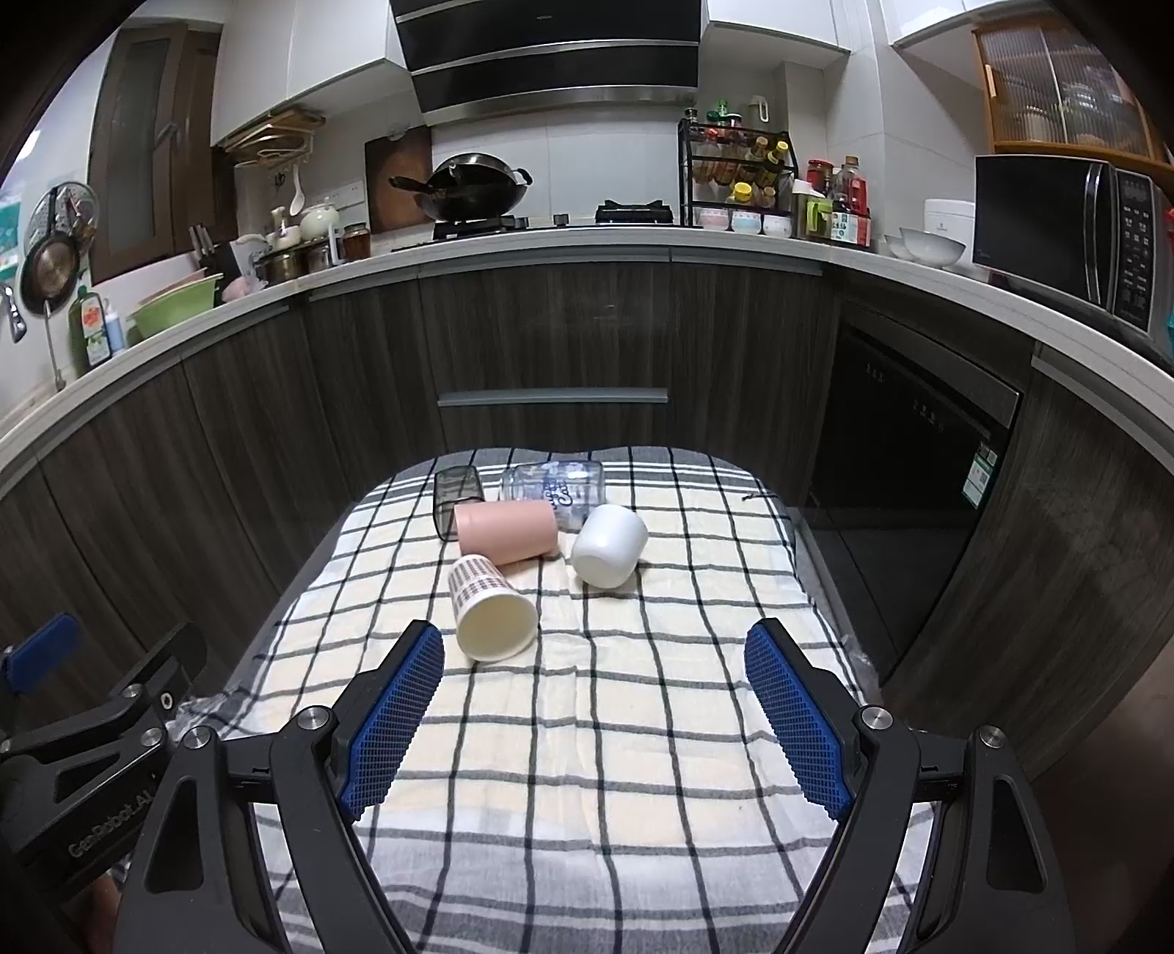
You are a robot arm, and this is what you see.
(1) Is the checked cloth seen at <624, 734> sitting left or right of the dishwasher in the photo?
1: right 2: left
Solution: 2
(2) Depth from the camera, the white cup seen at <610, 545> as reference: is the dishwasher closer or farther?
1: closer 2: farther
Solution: 2
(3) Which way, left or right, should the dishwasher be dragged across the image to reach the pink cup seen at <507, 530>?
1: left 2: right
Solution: 1
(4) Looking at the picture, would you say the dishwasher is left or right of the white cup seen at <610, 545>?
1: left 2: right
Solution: 2
